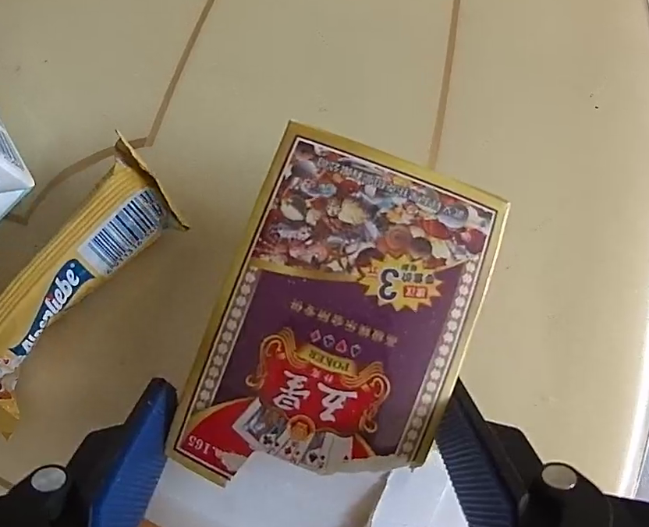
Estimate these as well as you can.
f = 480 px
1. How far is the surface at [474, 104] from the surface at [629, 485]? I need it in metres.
0.160 meters
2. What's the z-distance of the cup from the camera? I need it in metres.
No cup visible
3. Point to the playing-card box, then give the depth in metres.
[349, 313], 0.104 meters
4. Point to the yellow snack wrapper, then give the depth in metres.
[68, 281], 0.126 meters
